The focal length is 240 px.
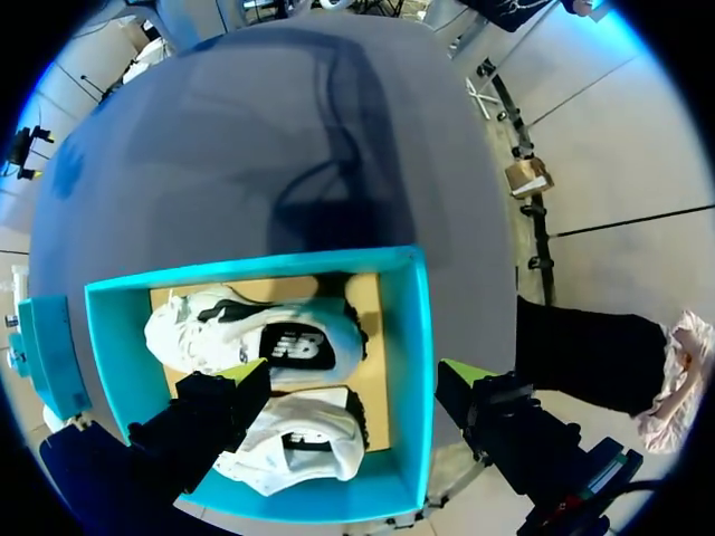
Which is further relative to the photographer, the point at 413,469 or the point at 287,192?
the point at 287,192

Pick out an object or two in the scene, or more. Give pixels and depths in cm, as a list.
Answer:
- box wall (411, 335): 19.4 cm

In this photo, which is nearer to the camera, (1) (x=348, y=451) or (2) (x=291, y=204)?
(1) (x=348, y=451)

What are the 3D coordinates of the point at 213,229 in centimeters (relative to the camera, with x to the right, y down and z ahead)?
(-20.2, -6.3, 29.0)

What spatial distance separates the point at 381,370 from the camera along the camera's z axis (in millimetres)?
300

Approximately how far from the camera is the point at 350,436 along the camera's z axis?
0.676 ft

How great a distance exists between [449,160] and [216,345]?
0.406 m

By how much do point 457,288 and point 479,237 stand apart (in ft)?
0.299

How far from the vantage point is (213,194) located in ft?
0.952

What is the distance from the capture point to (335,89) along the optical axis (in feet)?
1.030

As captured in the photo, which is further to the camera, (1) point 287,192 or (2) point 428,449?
(1) point 287,192

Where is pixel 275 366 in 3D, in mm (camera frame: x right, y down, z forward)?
(-85, 98, 226)

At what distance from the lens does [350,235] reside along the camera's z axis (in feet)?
1.014

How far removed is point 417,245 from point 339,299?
0.132 meters

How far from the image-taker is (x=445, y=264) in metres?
0.322

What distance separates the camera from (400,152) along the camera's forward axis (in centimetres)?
32.1

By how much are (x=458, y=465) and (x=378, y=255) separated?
1639mm

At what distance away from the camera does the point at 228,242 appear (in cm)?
29.2
